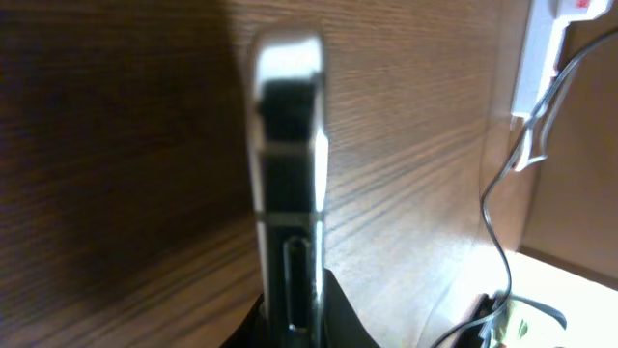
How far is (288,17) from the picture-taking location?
110 mm

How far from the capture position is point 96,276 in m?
0.083

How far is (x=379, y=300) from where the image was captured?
8.45 inches

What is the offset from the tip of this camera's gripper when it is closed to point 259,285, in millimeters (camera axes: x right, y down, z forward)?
(-20, 11, 32)

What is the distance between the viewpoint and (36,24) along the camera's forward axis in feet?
0.210

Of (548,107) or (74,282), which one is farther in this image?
(548,107)

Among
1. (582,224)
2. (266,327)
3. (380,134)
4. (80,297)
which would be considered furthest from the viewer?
(582,224)

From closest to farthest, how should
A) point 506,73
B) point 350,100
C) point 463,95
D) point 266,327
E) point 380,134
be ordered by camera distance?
point 266,327 → point 350,100 → point 380,134 → point 463,95 → point 506,73

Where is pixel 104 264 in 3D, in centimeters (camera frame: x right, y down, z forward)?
(-5.5, 2.4, 8.4)

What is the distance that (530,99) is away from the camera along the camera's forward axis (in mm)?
357

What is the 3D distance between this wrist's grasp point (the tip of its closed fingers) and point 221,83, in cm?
6.7

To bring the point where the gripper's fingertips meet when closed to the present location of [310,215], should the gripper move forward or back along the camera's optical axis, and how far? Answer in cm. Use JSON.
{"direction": "back", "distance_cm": 4.0}

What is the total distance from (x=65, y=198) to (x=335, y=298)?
0.068 metres

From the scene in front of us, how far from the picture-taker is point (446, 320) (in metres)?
0.364

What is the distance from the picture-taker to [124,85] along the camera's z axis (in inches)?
3.05

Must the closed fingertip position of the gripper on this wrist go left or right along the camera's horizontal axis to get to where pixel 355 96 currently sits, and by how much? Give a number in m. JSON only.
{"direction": "right", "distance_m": 0.023}

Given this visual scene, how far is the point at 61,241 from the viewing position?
7.5 cm

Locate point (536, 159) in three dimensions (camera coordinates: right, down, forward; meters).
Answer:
(0.389, -0.025, 0.533)

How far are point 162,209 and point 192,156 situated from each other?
0.018m

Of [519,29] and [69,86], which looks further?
[519,29]

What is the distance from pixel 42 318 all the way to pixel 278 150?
77mm

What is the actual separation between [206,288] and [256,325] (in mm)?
55

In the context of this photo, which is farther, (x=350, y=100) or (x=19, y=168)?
(x=350, y=100)

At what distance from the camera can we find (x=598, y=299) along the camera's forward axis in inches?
26.99

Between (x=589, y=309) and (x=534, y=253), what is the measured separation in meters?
0.146

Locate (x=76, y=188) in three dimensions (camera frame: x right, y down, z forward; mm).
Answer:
(-56, 3, 75)
